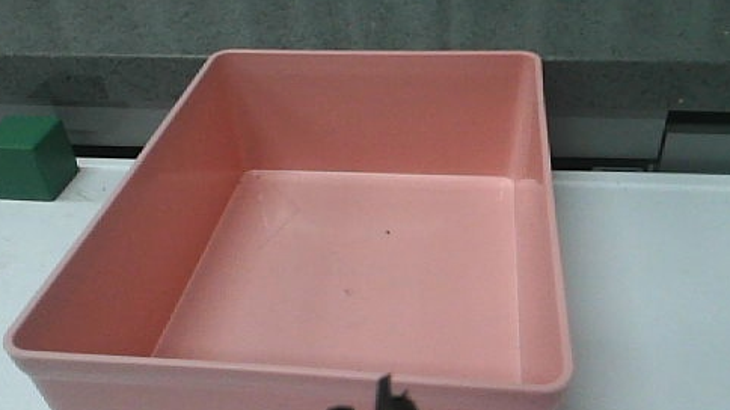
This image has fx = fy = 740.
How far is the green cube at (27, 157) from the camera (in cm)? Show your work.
Actual size ≈ 6.6 cm
Endpoints: (27, 116), (27, 199)
Size in pixels = 199 - 116 = 83 px
Depth = focal length * actual size / size in pixels = 740 * 6.6 / 83 = 58.8 cm
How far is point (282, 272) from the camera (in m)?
0.504
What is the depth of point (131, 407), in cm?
32.9
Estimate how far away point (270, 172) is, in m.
0.603
